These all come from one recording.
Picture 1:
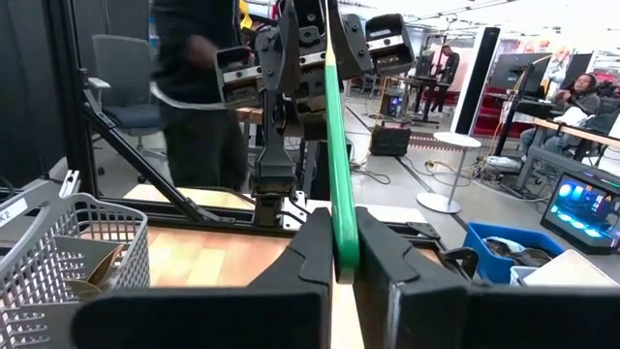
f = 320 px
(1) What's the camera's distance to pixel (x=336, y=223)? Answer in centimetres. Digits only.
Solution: 8.8
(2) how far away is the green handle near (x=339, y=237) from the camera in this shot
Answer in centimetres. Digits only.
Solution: 8.4
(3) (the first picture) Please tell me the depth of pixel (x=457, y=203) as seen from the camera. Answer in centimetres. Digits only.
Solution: 300.2
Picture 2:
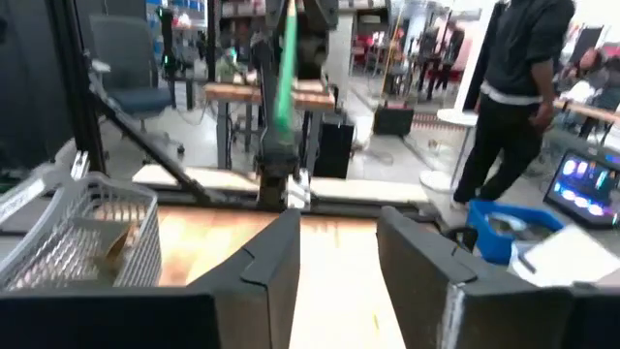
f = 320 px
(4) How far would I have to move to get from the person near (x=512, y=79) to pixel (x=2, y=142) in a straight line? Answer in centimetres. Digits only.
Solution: 295.9
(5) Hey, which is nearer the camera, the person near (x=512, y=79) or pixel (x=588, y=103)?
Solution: person near (x=512, y=79)
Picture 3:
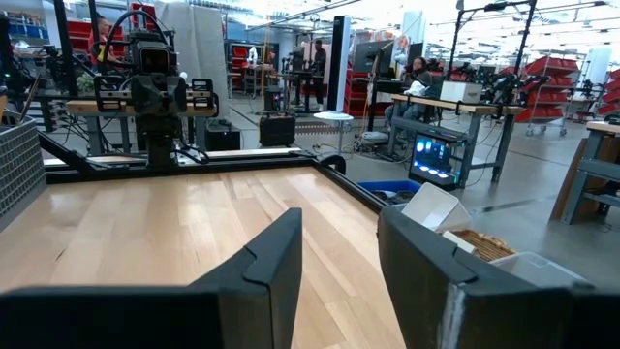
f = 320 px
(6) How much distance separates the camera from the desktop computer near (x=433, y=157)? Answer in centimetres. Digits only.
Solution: 320.8
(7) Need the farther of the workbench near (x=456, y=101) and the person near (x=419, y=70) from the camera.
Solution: person
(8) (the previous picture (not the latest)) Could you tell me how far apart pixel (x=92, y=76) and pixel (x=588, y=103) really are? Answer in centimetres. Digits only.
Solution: 369.1
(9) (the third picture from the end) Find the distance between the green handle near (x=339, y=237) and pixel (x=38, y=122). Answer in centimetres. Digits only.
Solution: 259.6
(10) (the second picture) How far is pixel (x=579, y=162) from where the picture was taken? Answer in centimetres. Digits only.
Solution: 259.1
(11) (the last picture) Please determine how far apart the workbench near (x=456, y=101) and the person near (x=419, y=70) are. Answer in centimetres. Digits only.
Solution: 88.7
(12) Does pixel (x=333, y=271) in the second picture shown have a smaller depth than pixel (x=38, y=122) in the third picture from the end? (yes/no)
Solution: Yes.
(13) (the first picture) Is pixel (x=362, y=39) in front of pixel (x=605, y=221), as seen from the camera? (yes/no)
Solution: Yes.
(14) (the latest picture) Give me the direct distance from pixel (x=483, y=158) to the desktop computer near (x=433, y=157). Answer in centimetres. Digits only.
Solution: 78.1
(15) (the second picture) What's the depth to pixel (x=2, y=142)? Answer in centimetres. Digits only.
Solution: 181.2
